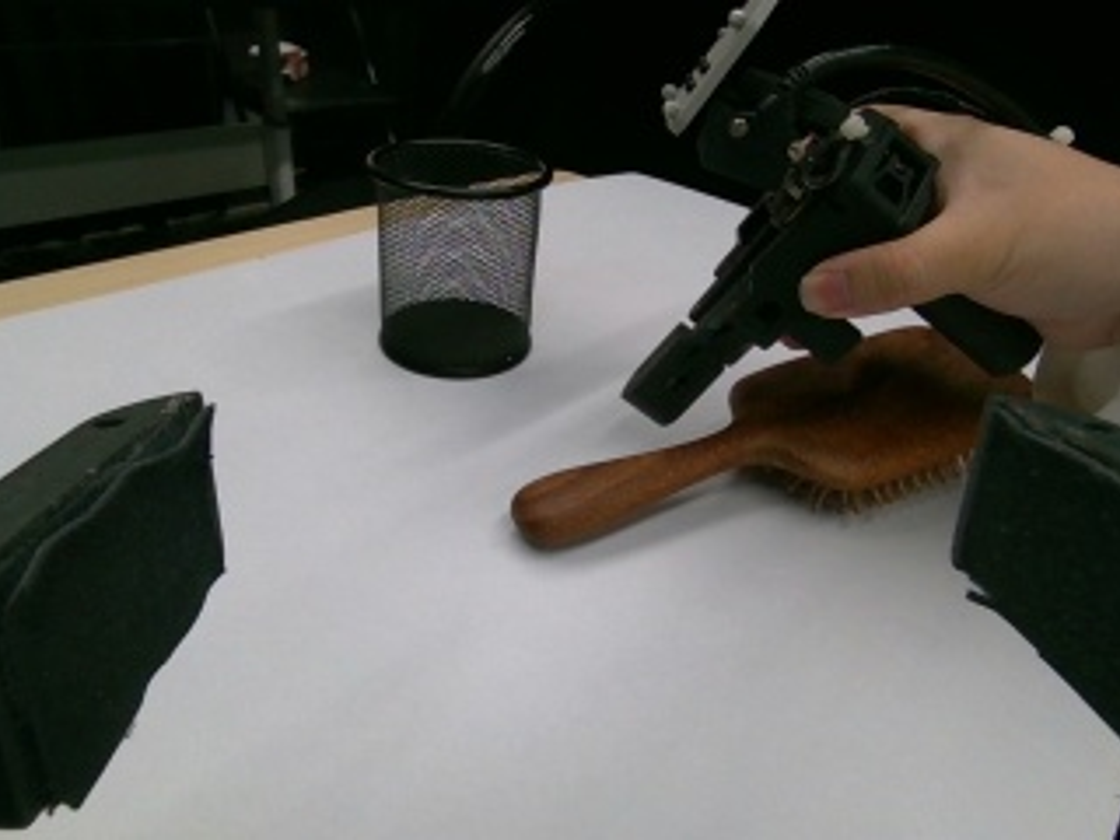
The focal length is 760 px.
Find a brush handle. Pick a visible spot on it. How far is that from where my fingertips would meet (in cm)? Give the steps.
Where the fingertips would meet: pixel (606, 433), depth ≈ 11.2 cm
Brush handle: pixel (572, 505), depth ≈ 28.7 cm
Forward = object depth - fingertip depth = 28.7 - 11.2 = 17.5 cm
Right of the fingertips ≈ 0.3 cm
Down from the fingertips ≈ 3.0 cm
Total distance = √(forward² + right² + down²) = √(17.5² + 0.3² + 3.0²) = 17.8 cm
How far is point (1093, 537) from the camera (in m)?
0.07
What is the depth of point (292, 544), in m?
0.28
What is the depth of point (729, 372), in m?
0.42
